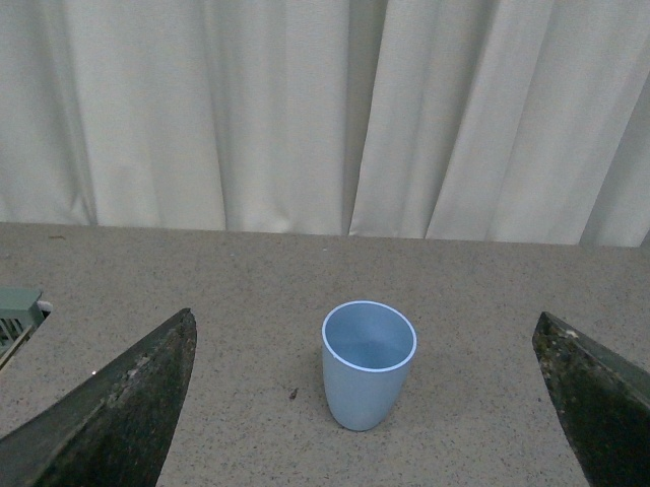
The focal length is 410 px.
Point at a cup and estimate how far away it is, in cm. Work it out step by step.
Position in the image: (369, 337)
Endpoints: (369, 301), (369, 428)
Size in pixels = 428 - 301 = 127 px
Real size ≈ 11.4 cm
Distance = focal length · real size / size in pixels = 410 · 11.4 / 127 = 36.8 cm
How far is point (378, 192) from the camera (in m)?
0.628
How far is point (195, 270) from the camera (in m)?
0.571
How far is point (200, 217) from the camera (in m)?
0.654
